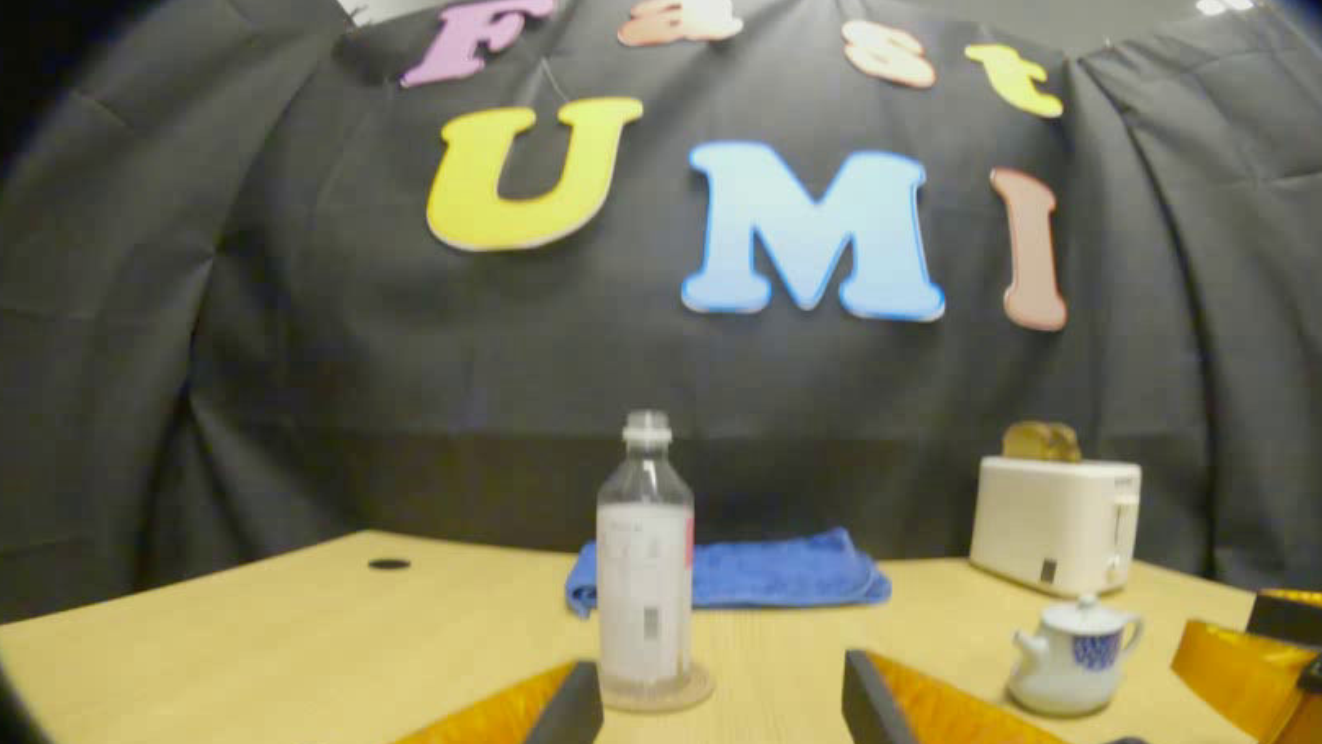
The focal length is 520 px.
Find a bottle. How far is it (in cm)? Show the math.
Position in the image: (647, 502)
Opposite edges: (597, 555), (692, 555)
Apparent size = 692 - 597 = 95 px
Real size: about 6.1 cm
Depth = focal length * real size / apparent size = 520 * 6.1 / 95 = 33.4 cm
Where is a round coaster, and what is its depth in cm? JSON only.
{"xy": [677, 694], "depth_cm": 32.3}
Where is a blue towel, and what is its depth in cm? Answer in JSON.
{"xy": [808, 571], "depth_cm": 57.8}
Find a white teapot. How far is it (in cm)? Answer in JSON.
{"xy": [1076, 649], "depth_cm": 24.0}
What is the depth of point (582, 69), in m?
0.718
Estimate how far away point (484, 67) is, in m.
0.716
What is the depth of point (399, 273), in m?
0.657
